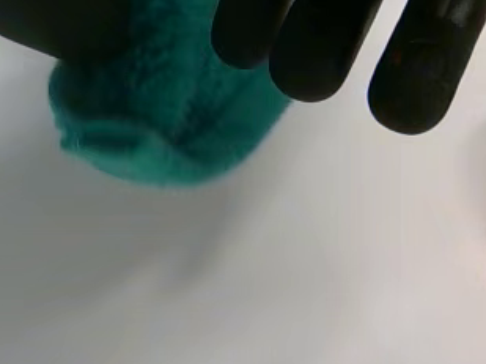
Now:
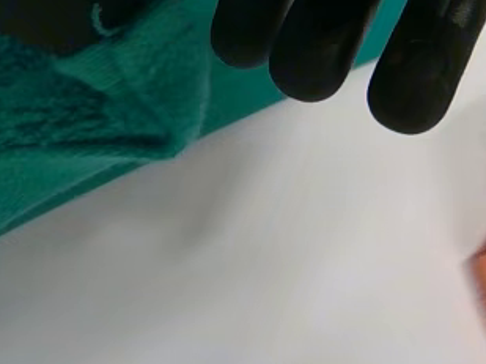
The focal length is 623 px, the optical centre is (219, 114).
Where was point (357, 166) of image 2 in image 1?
[394, 172]
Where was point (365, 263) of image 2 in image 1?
[405, 256]
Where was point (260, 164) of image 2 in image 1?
[311, 173]
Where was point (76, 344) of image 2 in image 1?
[174, 320]
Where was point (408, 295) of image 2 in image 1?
[444, 283]
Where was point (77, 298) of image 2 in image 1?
[173, 284]
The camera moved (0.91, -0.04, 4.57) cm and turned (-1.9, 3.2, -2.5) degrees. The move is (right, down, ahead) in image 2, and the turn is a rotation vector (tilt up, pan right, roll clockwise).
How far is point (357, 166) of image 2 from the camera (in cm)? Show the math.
In image 1: (394, 172)
Lens distortion: small
With the camera's turn undone = (394, 172) rotated by (1.9, -3.2, 2.5) degrees = (354, 157)
Shift in y = 157 - 166 = -9 px, too small to triangulate
Depth by eye: about 25.7 cm
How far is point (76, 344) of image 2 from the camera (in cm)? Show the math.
In image 1: (174, 320)
Lens distortion: small
With the camera's turn undone = (174, 320) rotated by (1.9, -3.2, 2.5) degrees = (131, 296)
Shift in x = 131 - 76 = 55 px
Pixels from centre = 131 - 219 = -88 px
Depth = (focal length * move right - pixels from centre * move ahead) / shift = (623 * 0.91 - (-88) * 4.57) / 55 = (566.93 - (-402.16)) / 55 = 969.09 / 55 = 17.6 cm
